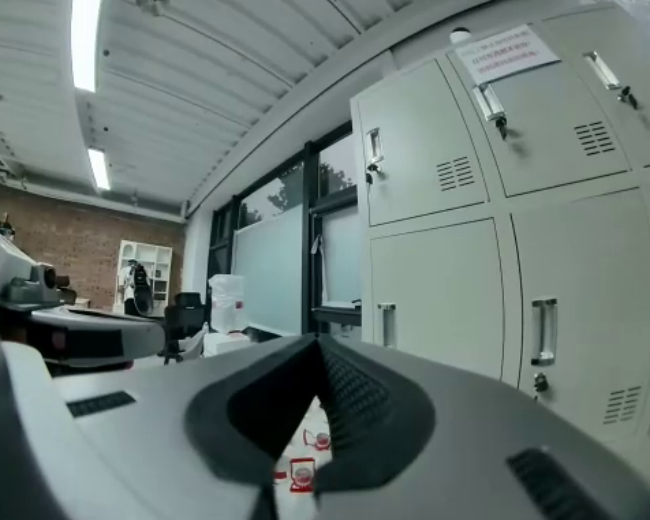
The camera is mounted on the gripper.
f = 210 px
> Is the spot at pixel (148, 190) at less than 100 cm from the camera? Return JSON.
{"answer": false}
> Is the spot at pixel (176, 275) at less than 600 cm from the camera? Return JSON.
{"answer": true}
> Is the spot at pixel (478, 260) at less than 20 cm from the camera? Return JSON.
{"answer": false}
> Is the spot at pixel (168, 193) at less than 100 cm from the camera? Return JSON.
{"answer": false}
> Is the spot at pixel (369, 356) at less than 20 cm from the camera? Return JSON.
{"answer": true}
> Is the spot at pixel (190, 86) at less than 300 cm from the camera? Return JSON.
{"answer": true}
